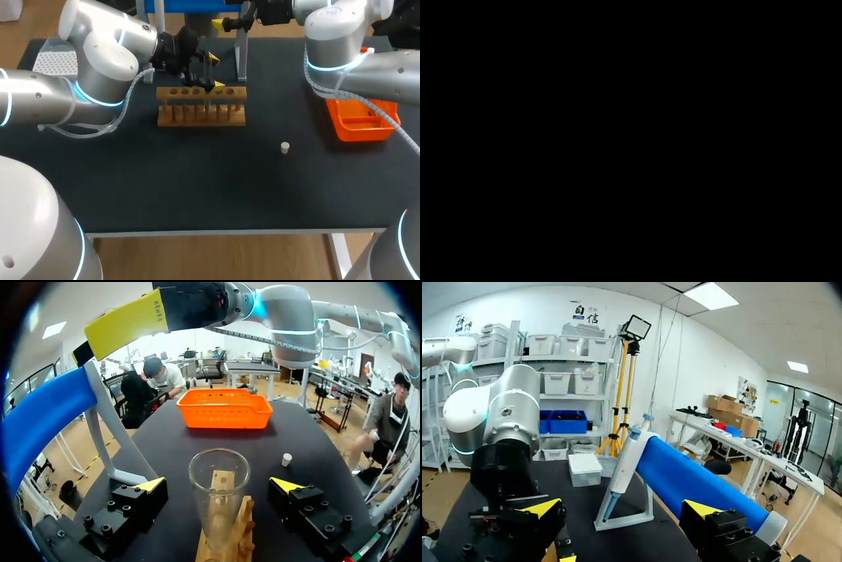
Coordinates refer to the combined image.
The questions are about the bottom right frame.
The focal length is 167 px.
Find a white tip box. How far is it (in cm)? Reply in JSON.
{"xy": [584, 470], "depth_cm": 54.1}
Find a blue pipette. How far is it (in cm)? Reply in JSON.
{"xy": [634, 451], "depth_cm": 26.7}
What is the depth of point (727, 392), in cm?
315.5
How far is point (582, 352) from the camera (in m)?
1.62
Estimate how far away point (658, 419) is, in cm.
277.9
